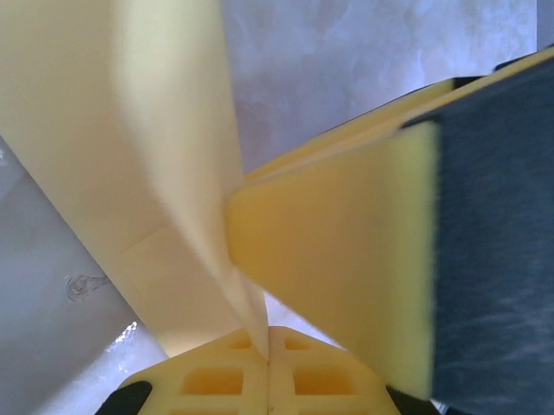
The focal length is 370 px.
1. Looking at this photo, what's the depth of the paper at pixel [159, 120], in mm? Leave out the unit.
101
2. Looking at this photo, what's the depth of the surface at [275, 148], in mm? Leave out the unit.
133
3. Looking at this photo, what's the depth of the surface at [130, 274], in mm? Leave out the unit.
99
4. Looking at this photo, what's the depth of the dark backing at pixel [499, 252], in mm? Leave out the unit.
34
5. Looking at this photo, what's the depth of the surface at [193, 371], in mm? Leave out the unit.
69
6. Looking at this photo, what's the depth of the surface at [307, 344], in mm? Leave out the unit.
79
